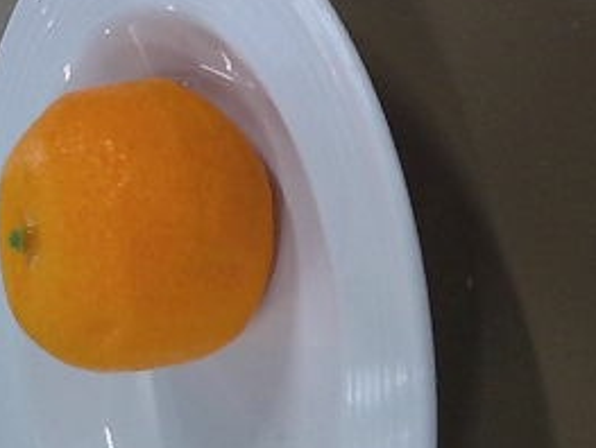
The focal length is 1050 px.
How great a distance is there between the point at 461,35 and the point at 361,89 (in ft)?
0.13

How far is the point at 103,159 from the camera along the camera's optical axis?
234 mm

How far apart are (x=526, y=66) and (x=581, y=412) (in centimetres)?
6.6

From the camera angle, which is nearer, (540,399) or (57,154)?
(540,399)

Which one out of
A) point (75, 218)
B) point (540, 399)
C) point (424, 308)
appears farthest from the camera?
point (75, 218)

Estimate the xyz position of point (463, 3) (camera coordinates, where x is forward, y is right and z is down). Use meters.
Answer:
(0.216, 0.034, -0.046)

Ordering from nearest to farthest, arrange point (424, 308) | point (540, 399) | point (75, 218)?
point (424, 308), point (540, 399), point (75, 218)

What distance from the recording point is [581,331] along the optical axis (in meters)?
0.20

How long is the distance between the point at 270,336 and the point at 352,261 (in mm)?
68

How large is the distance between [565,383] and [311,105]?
7.1 cm

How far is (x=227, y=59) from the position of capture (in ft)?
0.79

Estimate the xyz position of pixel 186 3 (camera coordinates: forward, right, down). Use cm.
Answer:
(24.1, -2.6, -5.2)

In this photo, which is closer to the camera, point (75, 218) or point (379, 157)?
point (379, 157)

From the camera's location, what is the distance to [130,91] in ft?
0.81

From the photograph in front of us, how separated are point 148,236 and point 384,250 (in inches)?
2.68

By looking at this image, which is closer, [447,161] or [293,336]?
[447,161]

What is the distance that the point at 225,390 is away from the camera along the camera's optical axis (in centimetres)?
27.2

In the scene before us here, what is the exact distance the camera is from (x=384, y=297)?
0.607ft

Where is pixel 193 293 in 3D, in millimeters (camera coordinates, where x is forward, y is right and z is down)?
(239, -24, 16)

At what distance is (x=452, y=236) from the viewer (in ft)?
0.73

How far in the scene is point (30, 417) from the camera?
1.076ft

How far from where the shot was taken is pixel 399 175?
0.18 metres

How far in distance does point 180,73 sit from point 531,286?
108 mm
